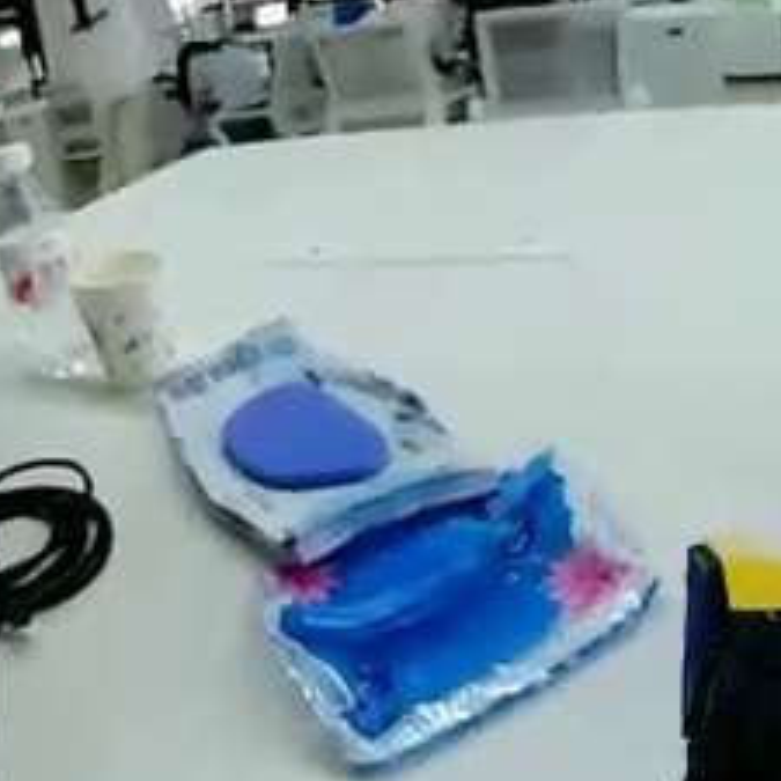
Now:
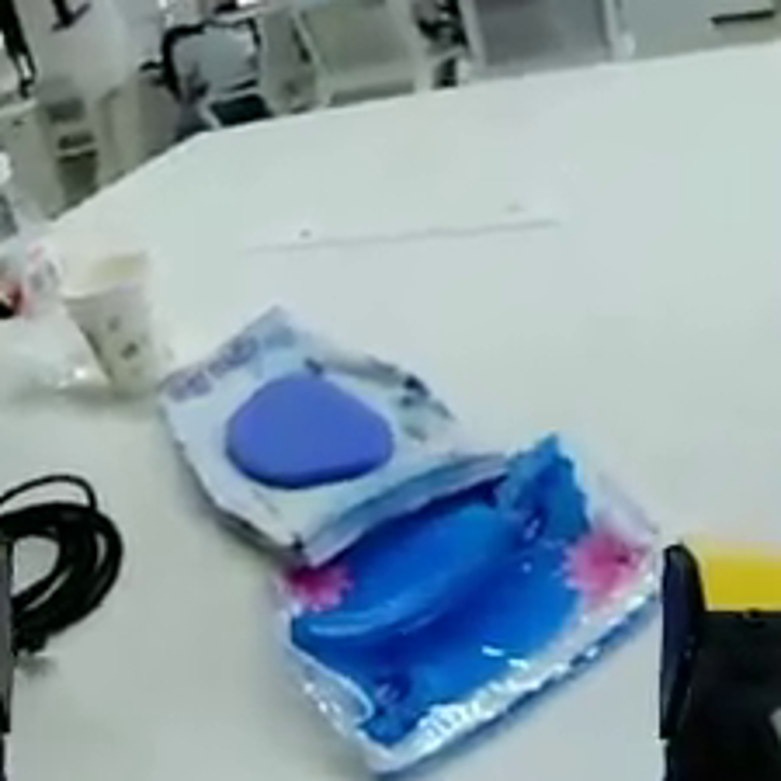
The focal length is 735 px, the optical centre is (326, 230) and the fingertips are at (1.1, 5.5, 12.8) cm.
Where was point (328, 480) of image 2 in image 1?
[321, 484]
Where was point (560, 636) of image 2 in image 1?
[543, 644]
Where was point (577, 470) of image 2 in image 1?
[567, 488]
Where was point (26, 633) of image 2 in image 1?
[11, 610]
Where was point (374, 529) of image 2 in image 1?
[365, 532]
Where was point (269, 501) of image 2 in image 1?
[262, 499]
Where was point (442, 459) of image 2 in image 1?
[433, 472]
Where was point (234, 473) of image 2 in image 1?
[229, 471]
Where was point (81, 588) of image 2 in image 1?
[70, 569]
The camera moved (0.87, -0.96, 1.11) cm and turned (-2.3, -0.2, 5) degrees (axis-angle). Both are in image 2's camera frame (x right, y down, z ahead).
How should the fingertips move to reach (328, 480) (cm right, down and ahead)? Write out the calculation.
Same point in image 1: (321, 484)
Lens distortion: small
Without the rotation = (321, 484) rotated by (2.3, 0.2, -5) degrees = (344, 451)
Shift in y = 451 - 480 = -29 px
Pixels from centre = 451 - 230 = 221 px
Depth = (focal length * move down - pixels from centre * move ahead) / shift = (735 * (-0.96) - 221 * 1.11) / (-29) = (-705.6 - 245.31) / (-29) = -950.91 / (-29) = 32.8 cm
Right of the camera ≈ 0.1 cm
Down from the camera ≈ 11.7 cm
Offset = (right, down, depth) - fingertips = (0.1, 11.7, 32.8) - (1.1, 5.5, 12.8) = (-1.0, 6.2, 20.0) cm
Would the fingertips close on that exact spot? no
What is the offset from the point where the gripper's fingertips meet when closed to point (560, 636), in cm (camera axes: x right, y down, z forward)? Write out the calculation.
Same point in image 1: (543, 644)
Lens distortion: significant, but it mostly cancels in the depth
Without the rotation = (543, 644) rotated by (2.3, 0.2, -5) degrees = (575, 586)
Shift in y = 586 - 636 = -50 px
Pixels from centre = 586 - 230 = 356 px
Depth = (focal length * move down - pixels from centre * move ahead) / shift = (735 * (-0.96) - 356 * 1.11) / (-50) = (-705.6 - 395.16) / (-50) = -1100.76 / (-50) = 22.0 cm
Right of the camera ≈ 8.2 cm
Down from the camera ≈ 14.3 cm
Offset = (right, down, depth) - fingertips = (8.2, 14.3, 22.0) - (1.1, 5.5, 12.8) = (7.1, 8.8, 9.2) cm
Would the fingertips close on that exact spot? no
